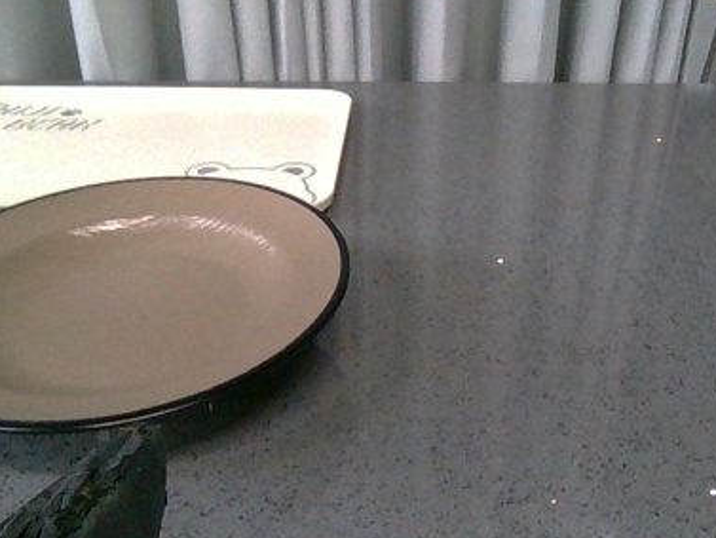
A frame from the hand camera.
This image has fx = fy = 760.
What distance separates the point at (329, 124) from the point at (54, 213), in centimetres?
30.4 centimetres

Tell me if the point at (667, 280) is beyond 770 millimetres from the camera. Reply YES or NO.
NO

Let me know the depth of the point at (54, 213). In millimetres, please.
450 millimetres

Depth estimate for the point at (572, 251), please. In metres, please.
0.487 metres

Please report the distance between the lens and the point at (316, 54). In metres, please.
0.802 metres

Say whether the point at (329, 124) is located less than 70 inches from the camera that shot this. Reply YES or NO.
YES

